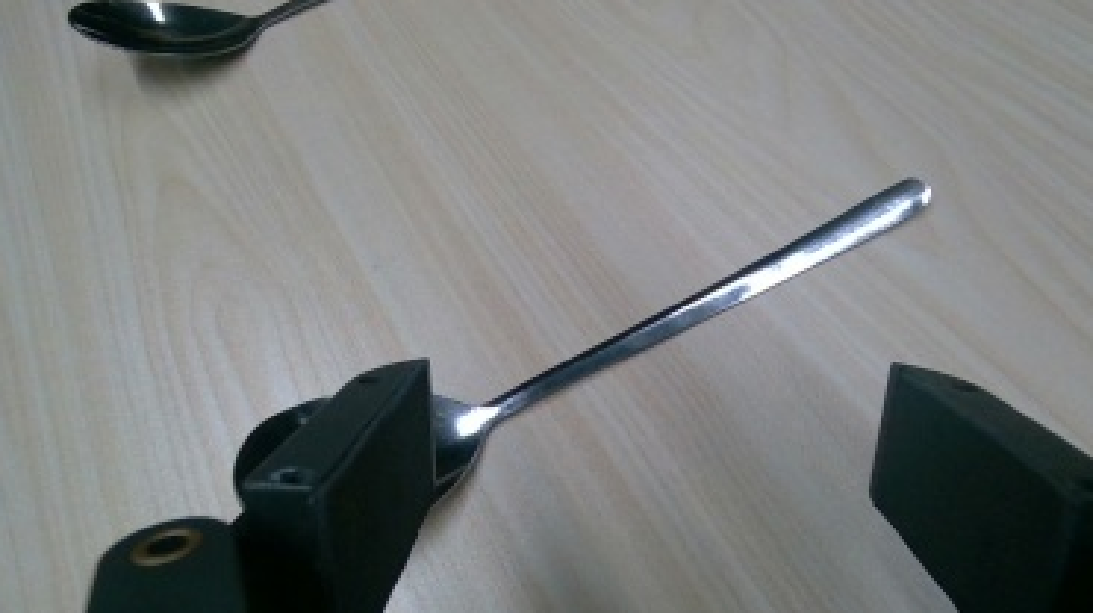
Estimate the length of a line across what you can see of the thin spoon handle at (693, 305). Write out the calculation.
Real span ≈ 13.2 cm
Opposite edges: (495, 405), (927, 189)
Span in the image = √((927 - 495)² + (405 - 189)²) = 483 px
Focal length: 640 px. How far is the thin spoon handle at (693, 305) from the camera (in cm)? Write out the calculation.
Depth = focal length × real span / span in the image = 640 × 13.2 / 483 = 17.5 cm
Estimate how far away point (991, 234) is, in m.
0.171
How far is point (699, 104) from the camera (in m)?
0.197
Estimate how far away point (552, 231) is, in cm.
17.8
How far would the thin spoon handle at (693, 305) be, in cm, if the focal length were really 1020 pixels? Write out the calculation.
Depth = focal length × real span / span in the image = 1020 × 13.2 / 483 = 27.9 cm
